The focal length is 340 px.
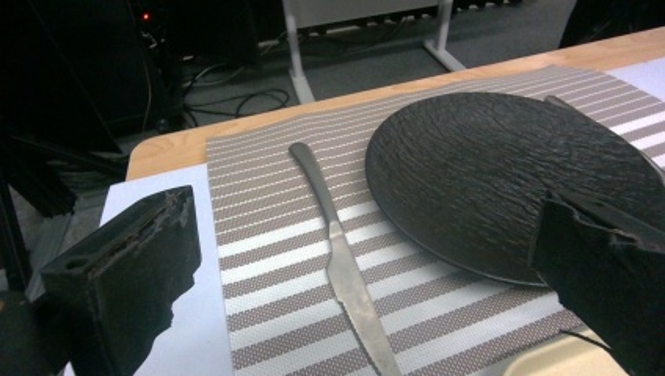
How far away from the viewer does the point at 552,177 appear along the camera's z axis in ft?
0.86

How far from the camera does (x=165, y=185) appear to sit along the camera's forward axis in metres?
0.30

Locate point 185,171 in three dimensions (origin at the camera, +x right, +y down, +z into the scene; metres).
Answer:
(-0.134, -0.015, 0.313)

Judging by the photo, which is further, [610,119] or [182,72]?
[182,72]

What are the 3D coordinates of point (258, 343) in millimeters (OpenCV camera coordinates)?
(-43, 92, 199)

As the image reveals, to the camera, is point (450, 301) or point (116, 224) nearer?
point (116, 224)

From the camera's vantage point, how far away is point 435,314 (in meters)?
0.20

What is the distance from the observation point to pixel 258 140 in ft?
1.13

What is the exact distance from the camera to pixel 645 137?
304 mm

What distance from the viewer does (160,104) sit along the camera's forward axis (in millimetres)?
1319

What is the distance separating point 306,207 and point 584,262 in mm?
211

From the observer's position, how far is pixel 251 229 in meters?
0.26

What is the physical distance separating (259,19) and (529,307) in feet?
5.24

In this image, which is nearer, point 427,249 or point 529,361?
point 529,361

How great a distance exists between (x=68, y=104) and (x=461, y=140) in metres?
1.17

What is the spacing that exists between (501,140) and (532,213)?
3.27 inches

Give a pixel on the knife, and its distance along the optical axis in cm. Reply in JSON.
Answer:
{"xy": [337, 259], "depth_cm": 23.4}

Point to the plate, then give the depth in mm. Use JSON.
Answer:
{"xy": [508, 180], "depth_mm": 266}

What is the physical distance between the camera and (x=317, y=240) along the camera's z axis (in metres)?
0.25
